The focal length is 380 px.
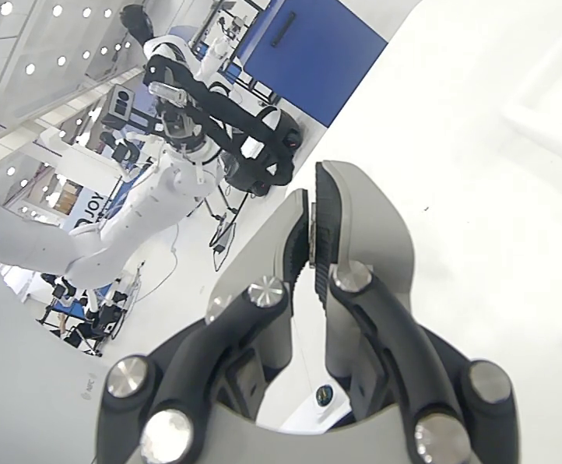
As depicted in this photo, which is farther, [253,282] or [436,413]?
[253,282]

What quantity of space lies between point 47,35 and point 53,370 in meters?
6.994

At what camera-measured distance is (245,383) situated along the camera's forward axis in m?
0.084

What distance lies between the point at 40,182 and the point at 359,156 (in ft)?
22.008

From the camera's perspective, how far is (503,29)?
0.511m

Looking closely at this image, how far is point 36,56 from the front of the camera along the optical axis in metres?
5.655

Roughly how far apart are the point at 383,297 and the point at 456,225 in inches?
15.86

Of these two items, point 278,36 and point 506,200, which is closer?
point 506,200

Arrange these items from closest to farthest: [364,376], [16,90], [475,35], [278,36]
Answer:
[364,376], [475,35], [278,36], [16,90]

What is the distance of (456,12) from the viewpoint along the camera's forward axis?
0.635 meters

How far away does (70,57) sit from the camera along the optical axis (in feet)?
19.086

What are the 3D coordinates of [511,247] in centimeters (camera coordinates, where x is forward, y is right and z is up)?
(37.1, 23.2, -1.5)

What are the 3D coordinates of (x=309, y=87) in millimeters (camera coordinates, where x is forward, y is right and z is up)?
(1345, 112, 540)

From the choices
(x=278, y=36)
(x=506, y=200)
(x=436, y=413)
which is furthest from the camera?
(x=278, y=36)

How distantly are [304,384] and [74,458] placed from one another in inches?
10.87

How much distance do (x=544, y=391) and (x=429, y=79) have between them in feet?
1.697

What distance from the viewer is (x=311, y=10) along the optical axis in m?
1.245

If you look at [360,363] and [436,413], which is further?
[360,363]

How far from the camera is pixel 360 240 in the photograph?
3.80 inches

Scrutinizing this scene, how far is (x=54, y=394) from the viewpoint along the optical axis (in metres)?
0.454

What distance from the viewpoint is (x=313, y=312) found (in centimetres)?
57.4

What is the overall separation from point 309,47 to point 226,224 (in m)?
2.019

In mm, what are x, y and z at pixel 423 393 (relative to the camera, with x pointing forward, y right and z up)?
(66, 24, -27)
